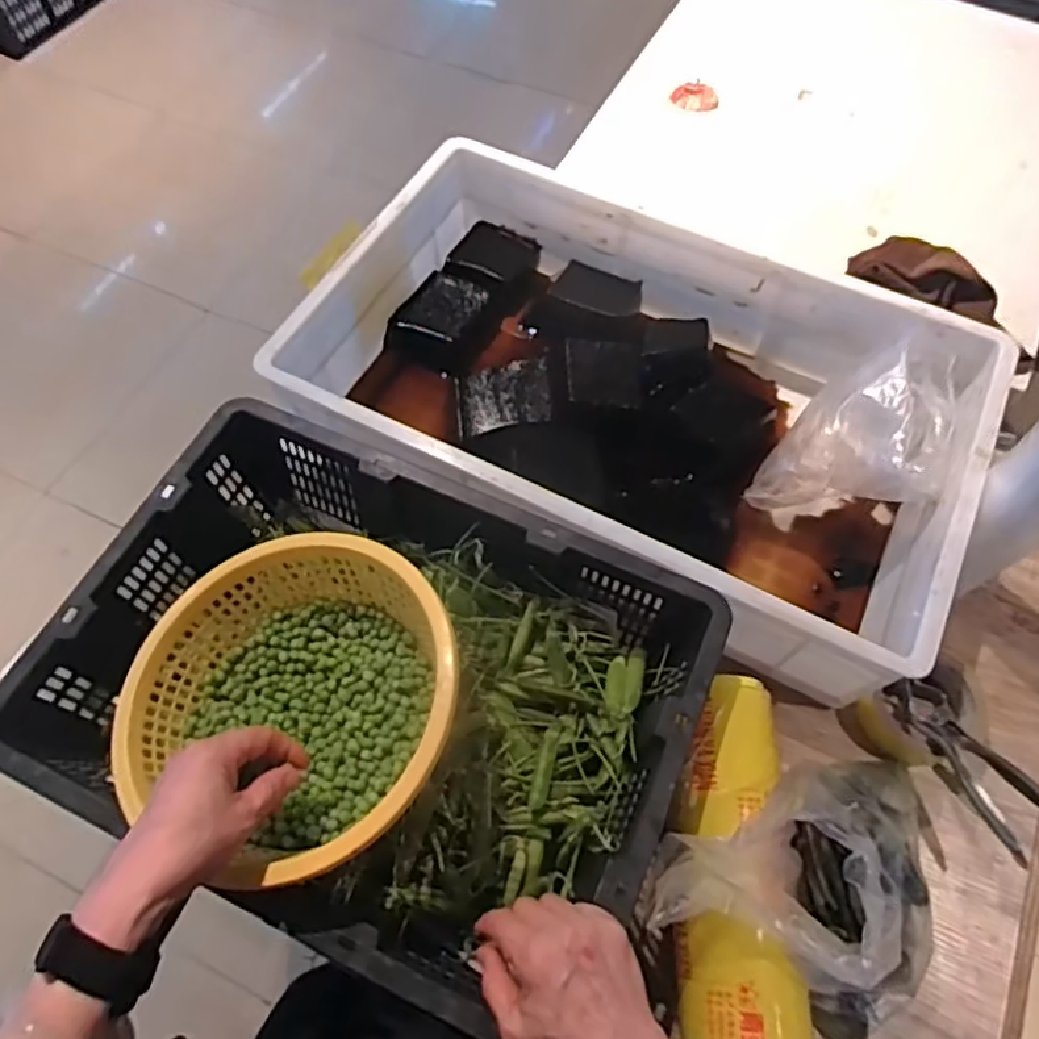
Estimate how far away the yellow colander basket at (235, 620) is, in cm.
54.6
